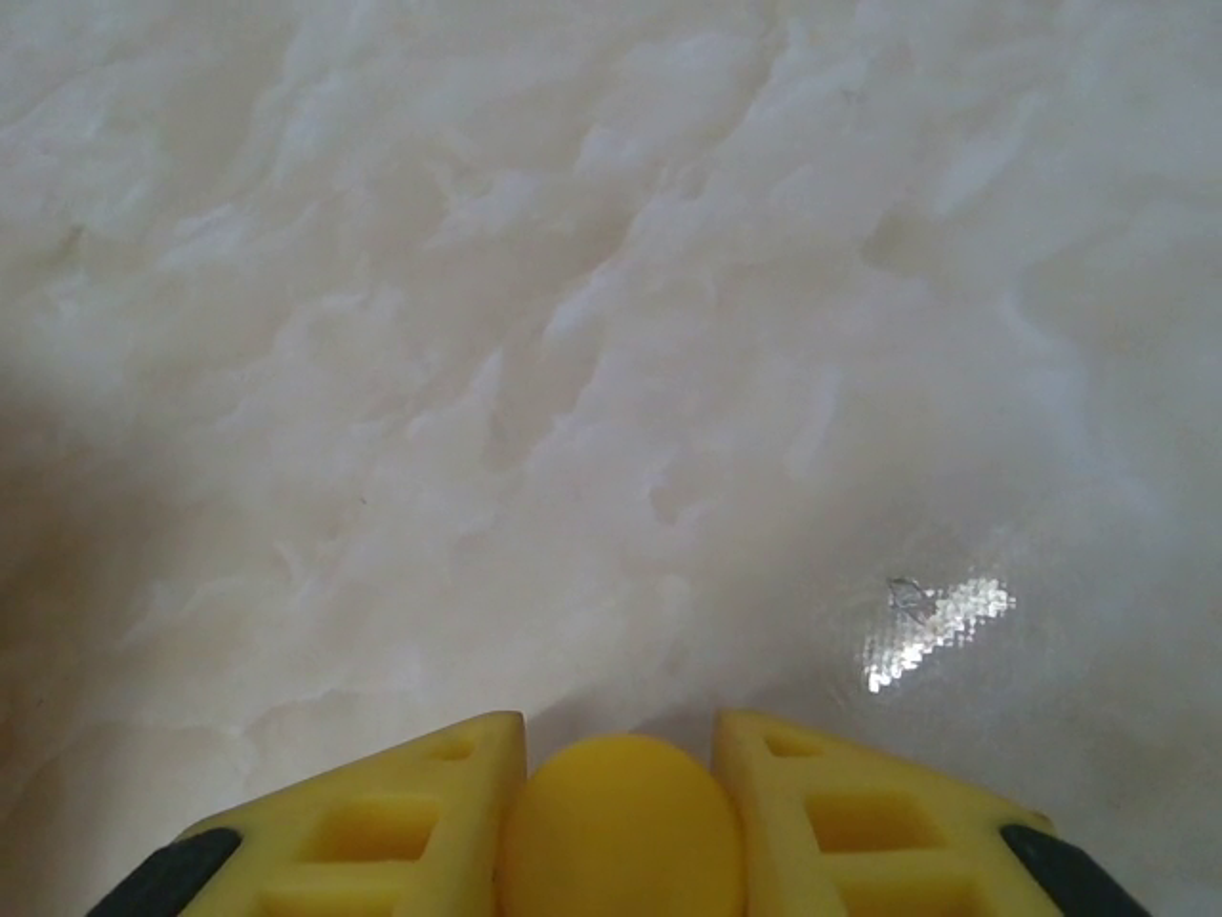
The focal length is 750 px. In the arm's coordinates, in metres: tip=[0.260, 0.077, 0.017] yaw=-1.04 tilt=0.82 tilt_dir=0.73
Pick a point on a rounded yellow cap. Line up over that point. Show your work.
Rounded yellow cap: pixel (621, 831)
Spot straight below the gripper: (616, 750)
Offset right in the image ≈ 0.003 m
Offset up in the image ≈ -0.007 m
Image right, in the arm's axes = (cos(yaw), sin(yaw)) = (cos(-1.04), sin(-1.04)) = (0.506, -0.862)
Image up, in the arm's axes = (-sin(yaw), cos(yaw)) = (0.862, 0.506)
Move = offset right × image right + offset up × image up = 0.003 × (0.506, -0.862) + (-0.007) × (0.862, 0.506) = (-0.005, -0.006) m
Goal = tip + move = (0.260, 0.077) + (-0.005, -0.006) = (0.255, 0.071) m
Length of the move = √((-0.005)² + (-0.006)²) = 0.008 m
Lined up to begin with (within 0.02 m)? 0.008 < 0.02, so yes
